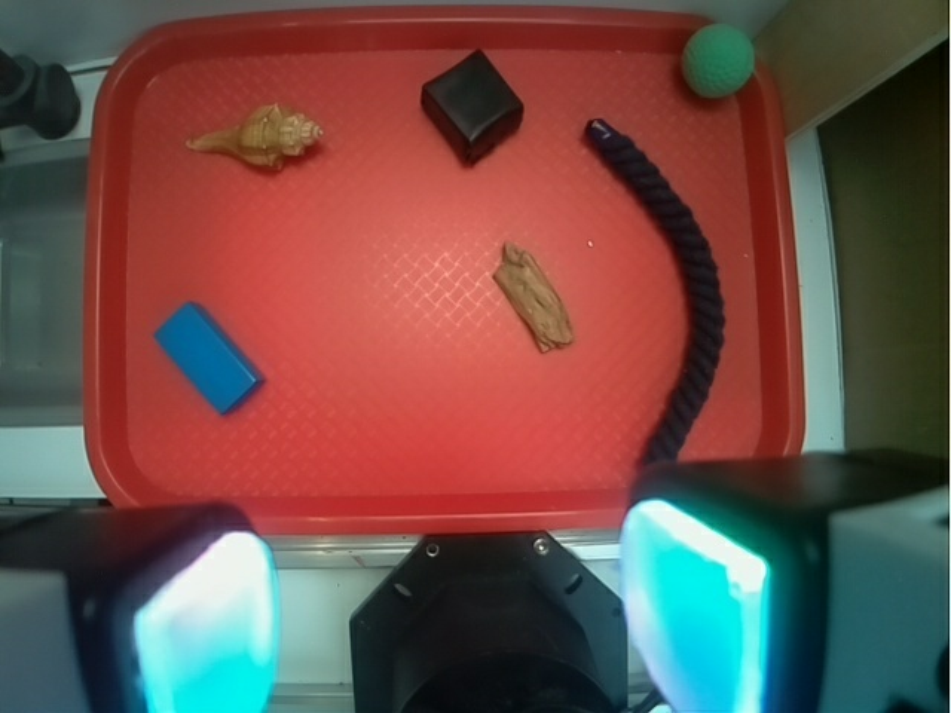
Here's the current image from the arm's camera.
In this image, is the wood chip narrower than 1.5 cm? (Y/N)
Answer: N
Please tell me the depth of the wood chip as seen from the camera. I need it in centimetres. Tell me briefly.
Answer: 26.8 cm from the camera.
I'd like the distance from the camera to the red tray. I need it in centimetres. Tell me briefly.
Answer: Approximately 27.7 cm.
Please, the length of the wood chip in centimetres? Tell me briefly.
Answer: 6.2 cm.
